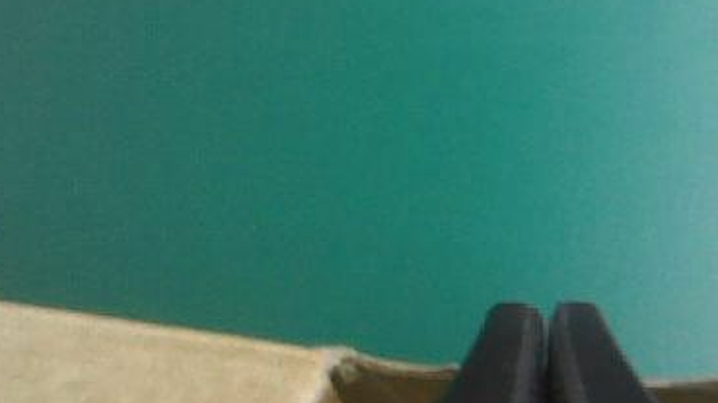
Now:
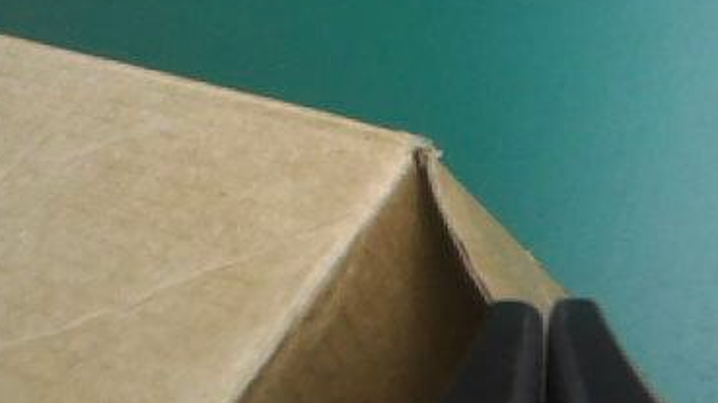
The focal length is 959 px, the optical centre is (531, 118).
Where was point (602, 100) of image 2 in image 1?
[589, 264]
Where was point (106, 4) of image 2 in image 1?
[94, 218]
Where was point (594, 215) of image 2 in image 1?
hidden
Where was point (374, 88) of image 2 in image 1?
[359, 275]
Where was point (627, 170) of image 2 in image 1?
[621, 336]
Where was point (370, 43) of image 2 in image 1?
[353, 229]
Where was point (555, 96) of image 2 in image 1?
[541, 264]
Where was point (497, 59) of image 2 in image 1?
[480, 232]
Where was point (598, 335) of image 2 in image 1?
on the gripper
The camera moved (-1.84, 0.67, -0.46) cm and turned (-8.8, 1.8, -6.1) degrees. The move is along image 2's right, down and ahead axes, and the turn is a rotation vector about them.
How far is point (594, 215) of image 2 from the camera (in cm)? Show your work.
Same point in image 1: hidden, so can't triangulate
Depth ~ 33.0 cm
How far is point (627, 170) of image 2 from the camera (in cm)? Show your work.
Same point in image 1: (621, 336)
Lens distortion: small
Corrected for the turn = (621, 336) rotated by (8.8, -1.8, 6.1) degrees = (574, 192)
Shift in x = 574 - 627 = -53 px
Pixels from centre = 574 - 531 = 43 px
Depth = (focal length * move right - pixels from centre * move ahead) / shift = (959 * (-1.84) - 43 * (-0.46)) / (-53) = (-1764.56 - (-19.78)) / (-53) = -1744.78 / (-53) = 32.9 cm
